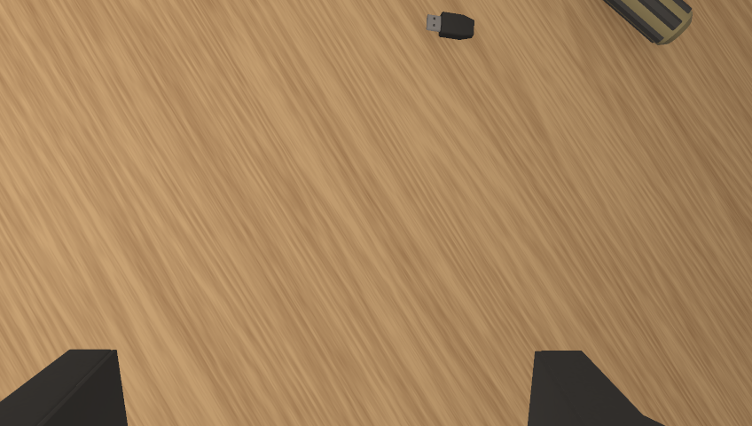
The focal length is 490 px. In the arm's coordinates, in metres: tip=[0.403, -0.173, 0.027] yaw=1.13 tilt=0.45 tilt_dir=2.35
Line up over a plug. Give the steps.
Plug: pixel (451, 26)
Where the gripper would land: (309, 343)
Gap right in the picture ≈ 0.066 m
Gap up in the picture ≈ 0.154 m
Picture right, in the arm's axes = (cos(yaw), sin(yaw)) = (cos(1.13), sin(1.13)) = (0.427, 0.904)
Picture up, in the arm's axes = (-sin(yaw), cos(yaw)) = (-0.904, 0.427)
Move = gap right × picture right + gap up × picture up = 0.066 × (0.427, 0.904) + 0.154 × (-0.904, 0.427) = (-0.111, 0.125) m
Goal = tip + move = (0.403, -0.173) + (-0.111, 0.125) = (0.292, -0.048) m
Length of the move = √((-0.111)² + 0.125²) = 0.167 m
Lined up to begin with (within 0.02 m)? 0.167 ≥ 0.02, so no
